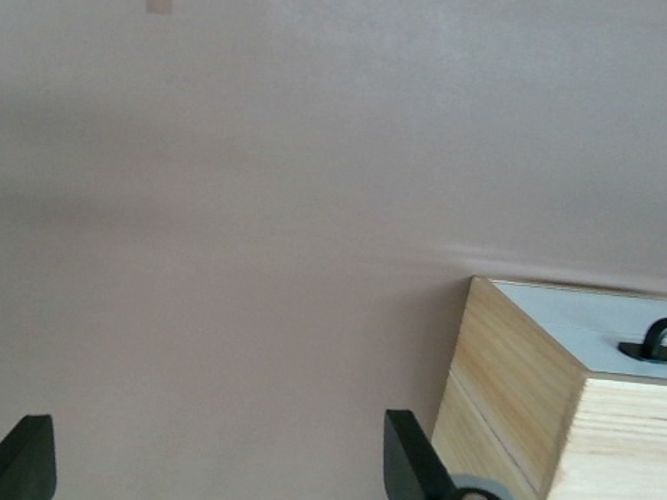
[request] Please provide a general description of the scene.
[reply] The photo shows a mostly bare, plain surface in a muted greyish-pink tone. A box-like object with visible wood grain, a pale panel and a black fitting stands at the lower right. Two dark gripper fingers enter the view from the bottom edge.
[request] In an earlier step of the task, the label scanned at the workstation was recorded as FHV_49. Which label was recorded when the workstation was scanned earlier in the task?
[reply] The recorded label was FHV_49.
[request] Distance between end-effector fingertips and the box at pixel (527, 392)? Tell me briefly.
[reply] 41.2 centimetres, roughly.
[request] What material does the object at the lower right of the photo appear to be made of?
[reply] It appears to be made mainly of light-coloured wood.
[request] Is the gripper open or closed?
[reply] The gripper is open.
